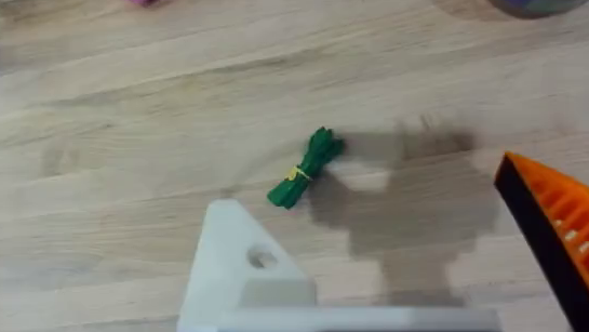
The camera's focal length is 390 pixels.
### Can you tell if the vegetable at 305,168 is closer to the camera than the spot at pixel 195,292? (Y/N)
N

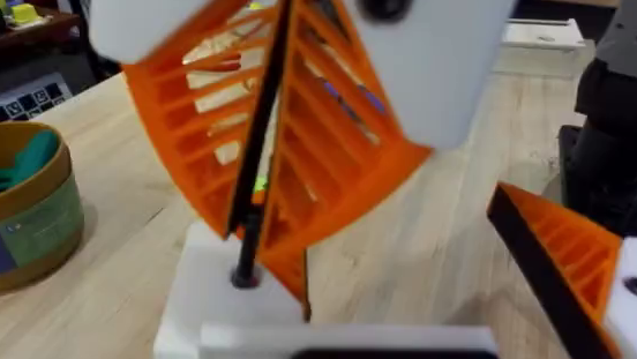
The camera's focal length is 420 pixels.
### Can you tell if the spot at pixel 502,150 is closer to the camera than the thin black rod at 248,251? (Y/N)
N

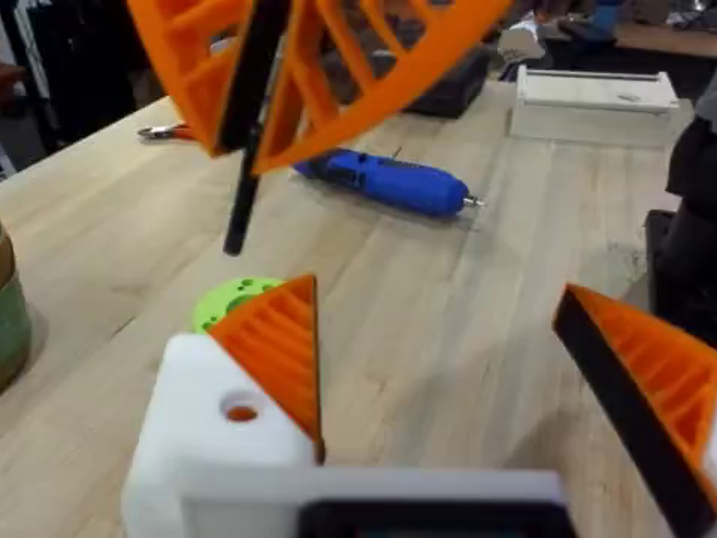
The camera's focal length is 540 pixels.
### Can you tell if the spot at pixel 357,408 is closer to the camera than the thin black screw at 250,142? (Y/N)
N

